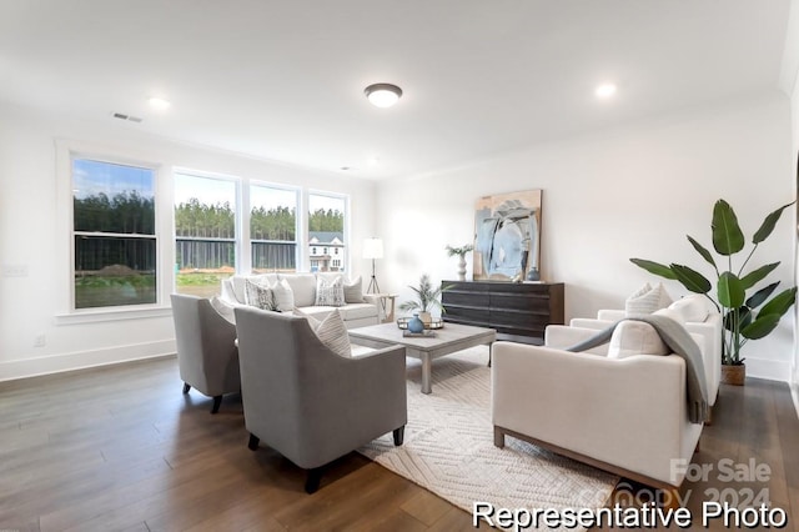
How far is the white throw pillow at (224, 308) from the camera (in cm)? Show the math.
Edges: (210, 300), (235, 318)
True size ~ 24.1 cm
Size in pixels = sqrt((235 - 210)**2 + (318 - 300)**2) = 31 px
Focal length ~ 380 px
Depth = focal length * true size / size in pixels = 380 * 24.1 / 31 = 295.4 cm
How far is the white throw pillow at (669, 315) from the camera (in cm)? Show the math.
Edges: (653, 312), (685, 324)
True size ~ 17.3 cm
Size in pixels = sqrt((685 - 653)**2 + (324 - 312)**2) = 34 px
Depth = focal length * true size / size in pixels = 380 * 17.3 / 34 = 193.4 cm
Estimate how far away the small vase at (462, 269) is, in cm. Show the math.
Edges: (462, 255), (462, 280)
True size ~ 38.2 cm
Size in pixels = 280 - 255 = 25 px
Depth = focal length * true size / size in pixels = 380 * 38.2 / 25 = 580.6 cm
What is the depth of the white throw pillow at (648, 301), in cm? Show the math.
Edges: (625, 315), (670, 296)
True size ~ 37.2 cm
Size in pixels = sqrt((670 - 625)**2 + (315 - 296)**2) = 49 px
Depth = focal length * true size / size in pixels = 380 * 37.2 / 49 = 288.5 cm
